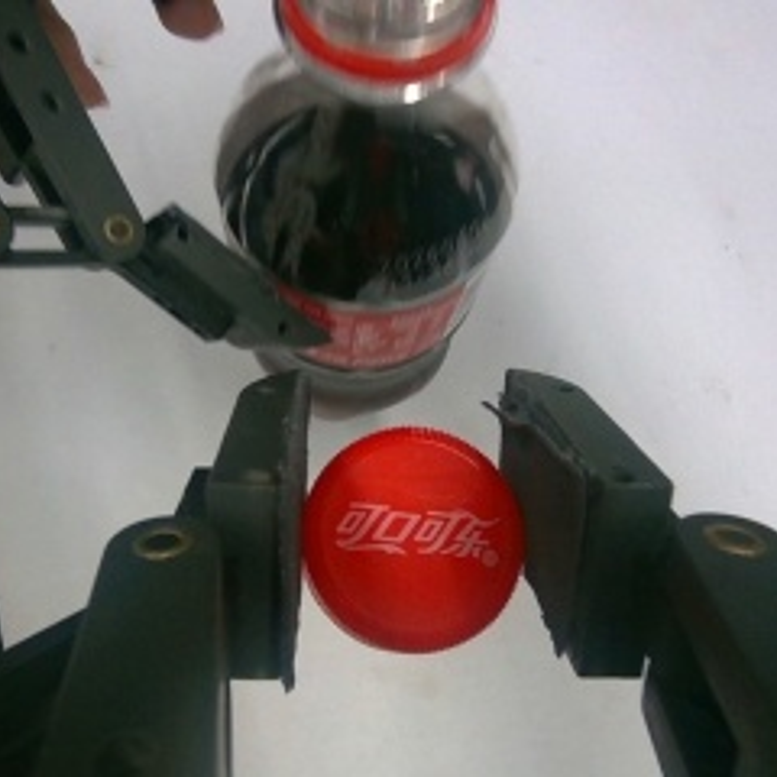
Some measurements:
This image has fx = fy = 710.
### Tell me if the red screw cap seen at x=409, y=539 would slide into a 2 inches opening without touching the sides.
yes

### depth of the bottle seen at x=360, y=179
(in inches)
4.7 inches

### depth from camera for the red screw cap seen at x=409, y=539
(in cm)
7.9 centimetres

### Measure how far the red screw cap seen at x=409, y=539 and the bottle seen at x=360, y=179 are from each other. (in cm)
6.5 centimetres

